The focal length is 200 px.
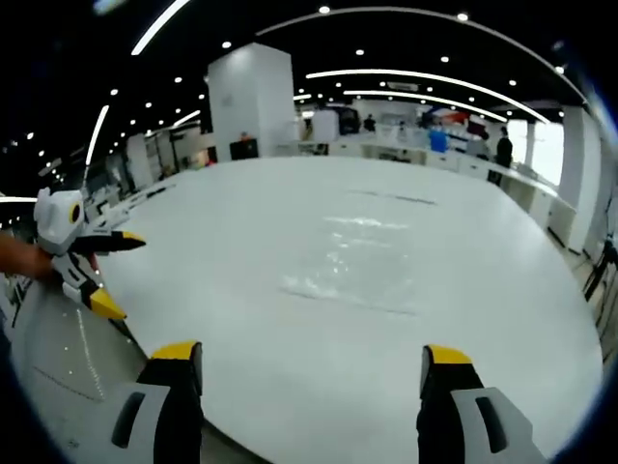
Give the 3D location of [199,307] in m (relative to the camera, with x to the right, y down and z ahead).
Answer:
(-0.141, 0.080, 0.225)

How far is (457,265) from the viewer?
260 millimetres

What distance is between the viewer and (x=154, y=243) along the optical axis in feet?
1.239

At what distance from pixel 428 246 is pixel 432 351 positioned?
0.890 feet

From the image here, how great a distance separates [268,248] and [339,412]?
0.853 ft

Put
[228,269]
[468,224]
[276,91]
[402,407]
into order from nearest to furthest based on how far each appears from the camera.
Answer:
1. [402,407]
2. [228,269]
3. [468,224]
4. [276,91]

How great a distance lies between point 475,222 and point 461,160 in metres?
2.029

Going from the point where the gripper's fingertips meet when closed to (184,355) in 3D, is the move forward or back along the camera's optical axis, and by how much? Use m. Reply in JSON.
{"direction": "back", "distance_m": 0.054}

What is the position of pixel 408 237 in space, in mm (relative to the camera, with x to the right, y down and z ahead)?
(176, -14, 334)

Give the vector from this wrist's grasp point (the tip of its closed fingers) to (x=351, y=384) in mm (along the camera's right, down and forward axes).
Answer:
(25, 65, 17)

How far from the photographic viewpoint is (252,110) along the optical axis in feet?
6.412

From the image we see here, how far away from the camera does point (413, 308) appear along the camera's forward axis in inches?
8.13

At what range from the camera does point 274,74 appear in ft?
6.200

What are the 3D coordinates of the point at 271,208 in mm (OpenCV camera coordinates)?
(-91, -87, 476)

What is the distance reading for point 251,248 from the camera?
1.093ft

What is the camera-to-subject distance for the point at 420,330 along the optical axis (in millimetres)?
182

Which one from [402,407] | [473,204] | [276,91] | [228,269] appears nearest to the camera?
[402,407]

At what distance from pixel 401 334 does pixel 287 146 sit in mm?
2507

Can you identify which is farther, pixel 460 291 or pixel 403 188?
pixel 403 188

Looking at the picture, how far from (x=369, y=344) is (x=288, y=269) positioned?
15.2 cm

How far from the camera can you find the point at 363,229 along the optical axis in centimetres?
36.6

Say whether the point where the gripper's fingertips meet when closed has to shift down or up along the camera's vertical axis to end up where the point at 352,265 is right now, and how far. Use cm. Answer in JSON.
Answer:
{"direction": "up", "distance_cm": 2.7}

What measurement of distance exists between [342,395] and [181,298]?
0.237m

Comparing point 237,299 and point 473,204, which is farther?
point 473,204

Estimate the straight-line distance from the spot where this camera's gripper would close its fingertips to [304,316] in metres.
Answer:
0.091

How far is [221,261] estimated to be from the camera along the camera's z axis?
30.7cm

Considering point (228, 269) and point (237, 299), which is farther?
point (228, 269)
